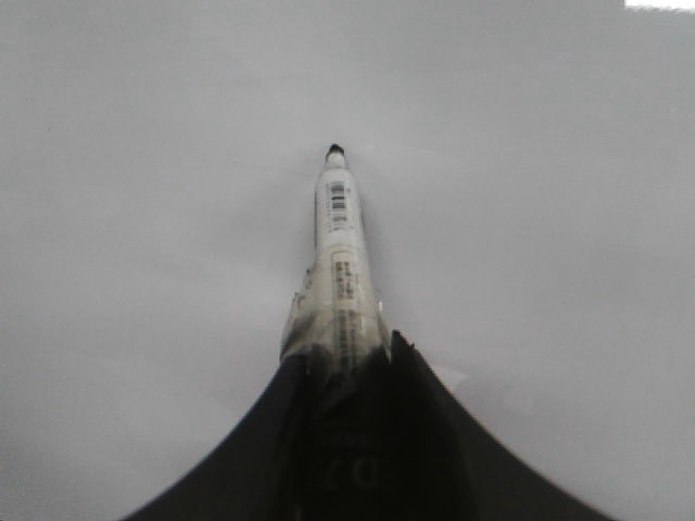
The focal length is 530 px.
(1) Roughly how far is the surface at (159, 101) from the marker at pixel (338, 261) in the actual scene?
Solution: The distance from the surface at (159, 101) to the marker at pixel (338, 261) is 0.107 m.
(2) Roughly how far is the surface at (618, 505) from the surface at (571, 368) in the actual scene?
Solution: The distance from the surface at (618, 505) to the surface at (571, 368) is 0.065 m.
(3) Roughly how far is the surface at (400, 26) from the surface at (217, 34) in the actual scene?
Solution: The distance from the surface at (400, 26) to the surface at (217, 34) is 0.068 m.
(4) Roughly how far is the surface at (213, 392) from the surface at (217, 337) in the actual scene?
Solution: The distance from the surface at (213, 392) to the surface at (217, 337) is 0.033 m.
